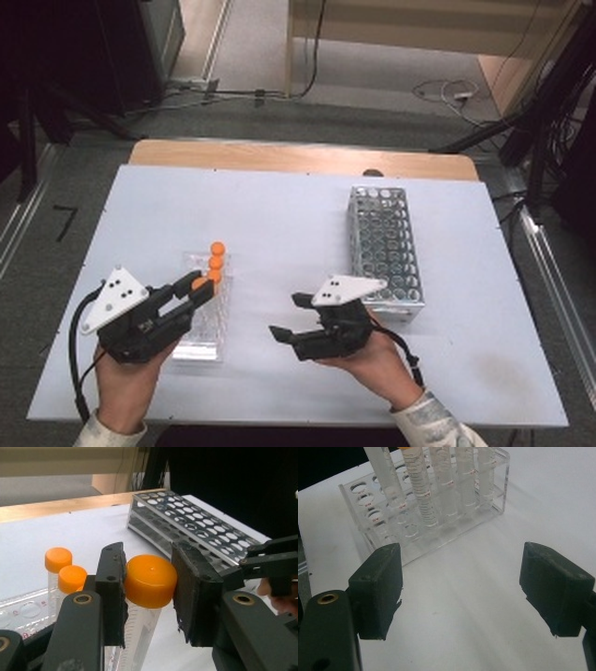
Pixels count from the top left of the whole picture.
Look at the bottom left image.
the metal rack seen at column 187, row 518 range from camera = 40.5 cm
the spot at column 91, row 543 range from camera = 40.9 cm
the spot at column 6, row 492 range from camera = 190.5 cm
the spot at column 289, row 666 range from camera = 5.2 cm
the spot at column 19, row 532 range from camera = 38.4 cm
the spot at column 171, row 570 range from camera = 10.5 cm
